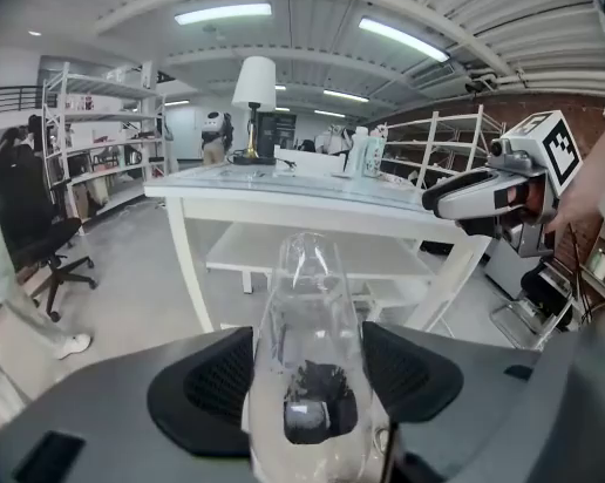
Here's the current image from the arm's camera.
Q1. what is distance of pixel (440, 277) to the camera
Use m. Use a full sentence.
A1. Measured from the camera, pixel (440, 277) is 0.451 metres away.

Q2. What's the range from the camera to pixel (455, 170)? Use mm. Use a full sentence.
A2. Looking through the camera, pixel (455, 170) is about 2496 millimetres away.

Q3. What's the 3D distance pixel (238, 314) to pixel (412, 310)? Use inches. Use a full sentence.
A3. As the crow flies, pixel (238, 314) to pixel (412, 310) is 44.9 inches.

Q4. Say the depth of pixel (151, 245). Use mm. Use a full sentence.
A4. In this image, the depth of pixel (151, 245) is roughly 1395 millimetres.

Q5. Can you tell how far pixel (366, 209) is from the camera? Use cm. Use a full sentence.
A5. Along the camera's viewing axis, pixel (366, 209) is 27.6 centimetres out.

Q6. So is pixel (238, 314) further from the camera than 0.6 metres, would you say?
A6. yes

